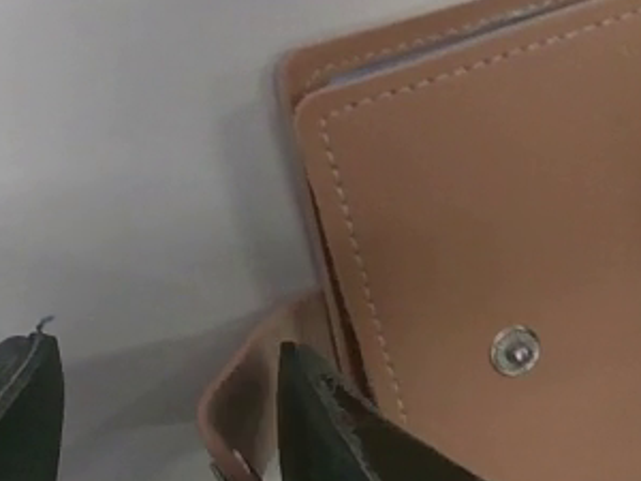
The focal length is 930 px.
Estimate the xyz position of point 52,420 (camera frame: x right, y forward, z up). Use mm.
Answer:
(-39, 130, -26)

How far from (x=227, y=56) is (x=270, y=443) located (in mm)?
68

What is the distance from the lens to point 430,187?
149 mm

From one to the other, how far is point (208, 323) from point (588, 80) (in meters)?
0.074

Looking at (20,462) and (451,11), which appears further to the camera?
(451,11)

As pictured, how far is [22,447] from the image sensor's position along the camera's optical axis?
4.34 inches

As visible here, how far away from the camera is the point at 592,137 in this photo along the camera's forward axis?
155mm

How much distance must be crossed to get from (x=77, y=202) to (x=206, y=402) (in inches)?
1.59

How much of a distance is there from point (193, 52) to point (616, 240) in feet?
0.251

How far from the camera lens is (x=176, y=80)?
149mm

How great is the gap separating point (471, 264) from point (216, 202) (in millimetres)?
43

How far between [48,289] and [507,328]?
0.077 m

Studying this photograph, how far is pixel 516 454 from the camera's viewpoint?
168 millimetres

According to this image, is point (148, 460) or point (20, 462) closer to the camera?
point (20, 462)

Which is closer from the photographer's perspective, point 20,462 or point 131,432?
point 20,462

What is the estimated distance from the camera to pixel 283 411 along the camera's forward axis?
0.128m

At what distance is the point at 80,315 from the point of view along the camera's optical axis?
154 millimetres

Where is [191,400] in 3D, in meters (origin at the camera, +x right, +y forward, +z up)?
(-0.024, 0.165, -0.029)

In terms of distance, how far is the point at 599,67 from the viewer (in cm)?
15.2

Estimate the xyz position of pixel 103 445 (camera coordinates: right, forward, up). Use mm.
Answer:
(-39, 162, -37)

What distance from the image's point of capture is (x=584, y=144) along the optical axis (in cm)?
15.5
